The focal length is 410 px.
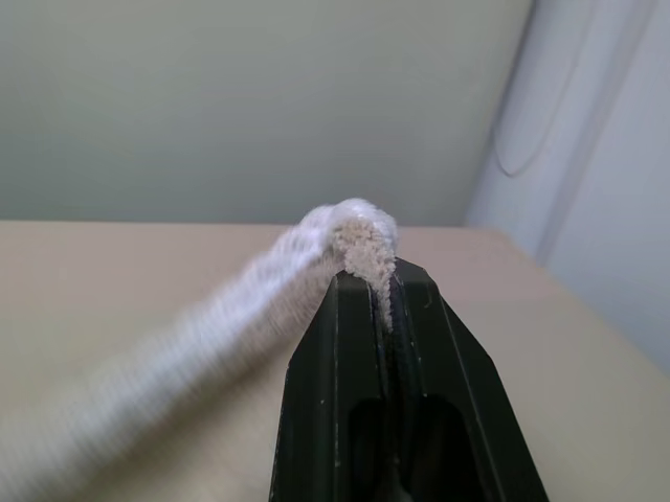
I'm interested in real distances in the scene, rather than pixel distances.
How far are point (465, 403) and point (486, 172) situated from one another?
90.1 cm

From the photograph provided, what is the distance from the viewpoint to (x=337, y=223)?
100mm

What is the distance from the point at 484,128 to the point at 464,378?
914 millimetres

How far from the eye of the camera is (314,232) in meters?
0.106

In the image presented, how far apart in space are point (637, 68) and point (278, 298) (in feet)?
2.499

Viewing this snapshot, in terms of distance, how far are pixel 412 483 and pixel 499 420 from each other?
18 millimetres

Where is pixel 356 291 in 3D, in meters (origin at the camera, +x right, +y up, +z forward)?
(0.005, -0.008, 0.079)

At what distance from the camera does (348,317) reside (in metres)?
0.072

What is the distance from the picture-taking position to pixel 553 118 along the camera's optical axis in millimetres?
741

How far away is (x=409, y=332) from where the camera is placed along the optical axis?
2.73 inches

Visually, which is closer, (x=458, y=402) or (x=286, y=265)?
(x=458, y=402)

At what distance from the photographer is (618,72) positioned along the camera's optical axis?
64.8 centimetres

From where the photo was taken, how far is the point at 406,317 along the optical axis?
7.2 cm

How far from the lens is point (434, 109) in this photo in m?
0.834

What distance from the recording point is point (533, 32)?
748 millimetres

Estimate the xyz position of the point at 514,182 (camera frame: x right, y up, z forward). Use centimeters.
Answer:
(37.2, 13.5, 82.4)

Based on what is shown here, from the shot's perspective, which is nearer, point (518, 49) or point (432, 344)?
point (432, 344)

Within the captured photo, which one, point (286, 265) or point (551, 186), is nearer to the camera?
point (286, 265)

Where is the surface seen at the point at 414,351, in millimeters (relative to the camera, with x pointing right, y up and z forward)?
(14, -16, 66)

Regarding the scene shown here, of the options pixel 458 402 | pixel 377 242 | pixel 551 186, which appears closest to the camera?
pixel 458 402

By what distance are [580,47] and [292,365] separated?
84.3cm

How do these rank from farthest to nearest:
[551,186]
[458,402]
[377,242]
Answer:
[551,186] > [377,242] > [458,402]

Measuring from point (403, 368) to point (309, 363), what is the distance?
0.015 meters
